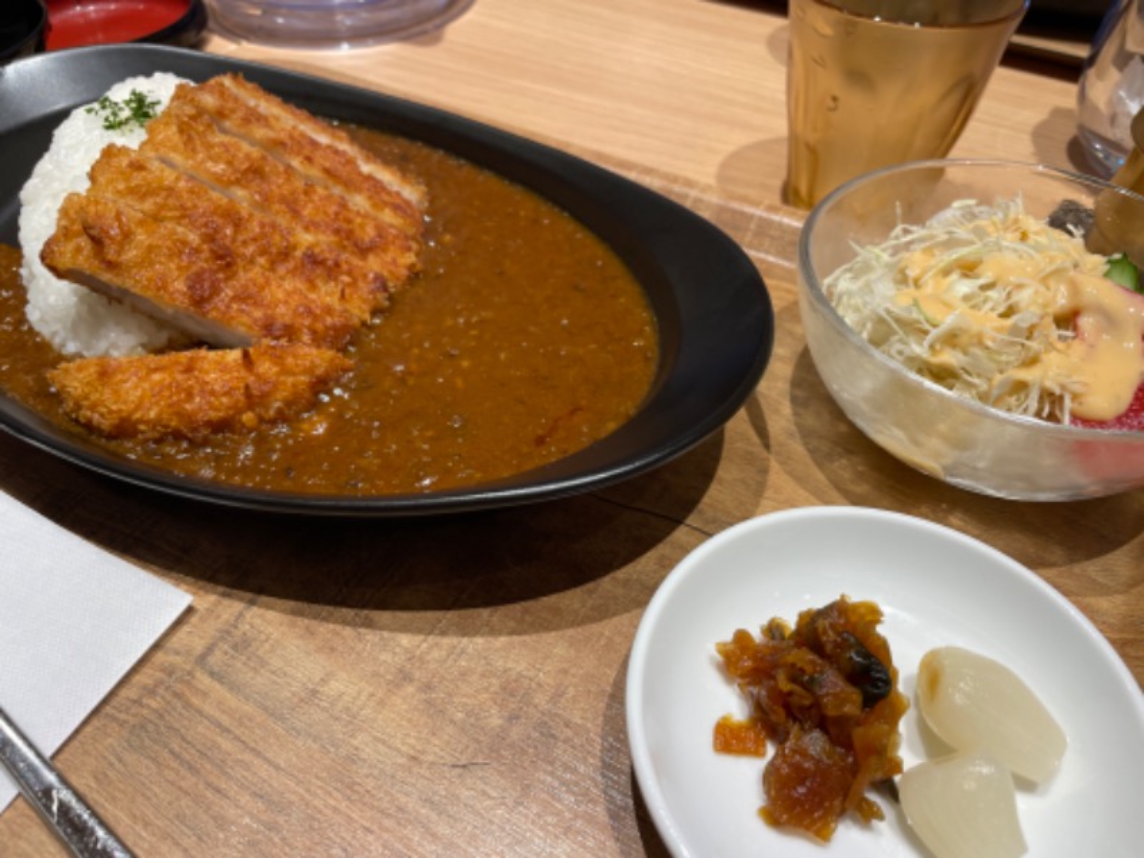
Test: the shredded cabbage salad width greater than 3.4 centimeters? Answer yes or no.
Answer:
Yes.
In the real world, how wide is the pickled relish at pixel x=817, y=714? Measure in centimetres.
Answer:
Approx. 4.6 centimeters.
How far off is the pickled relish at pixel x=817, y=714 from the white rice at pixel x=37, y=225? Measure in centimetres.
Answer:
Approx. 30.4 centimeters.
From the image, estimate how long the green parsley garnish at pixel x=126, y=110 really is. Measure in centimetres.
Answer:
Approx. 2.5 centimeters.
